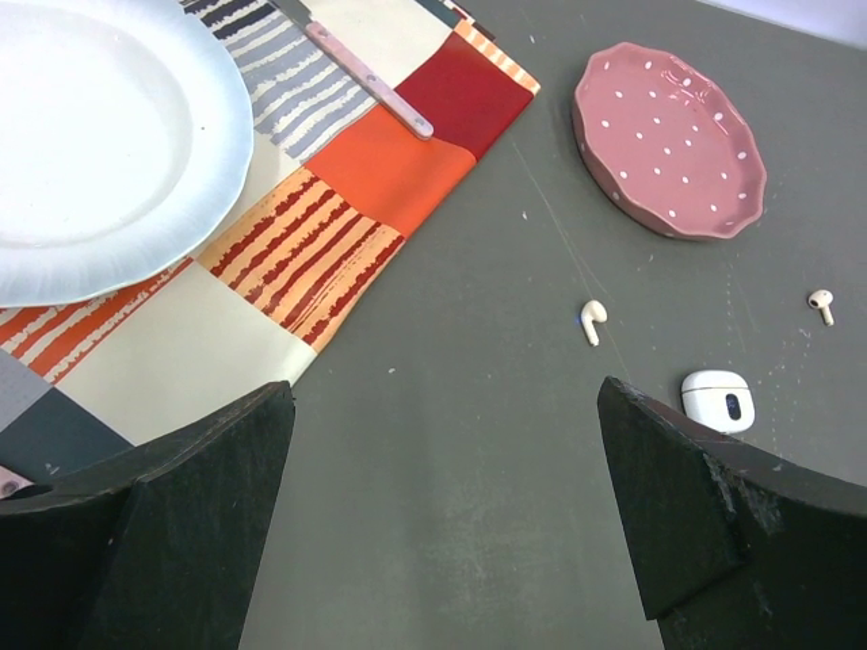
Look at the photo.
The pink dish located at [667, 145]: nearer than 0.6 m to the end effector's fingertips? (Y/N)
Y.

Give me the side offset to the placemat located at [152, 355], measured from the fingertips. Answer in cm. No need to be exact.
Left 15 cm.

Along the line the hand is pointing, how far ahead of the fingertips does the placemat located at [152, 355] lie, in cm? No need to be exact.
8 cm.

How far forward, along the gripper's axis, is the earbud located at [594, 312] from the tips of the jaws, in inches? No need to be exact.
7 in.

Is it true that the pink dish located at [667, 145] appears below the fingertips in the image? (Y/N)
N.

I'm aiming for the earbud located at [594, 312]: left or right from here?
Right.

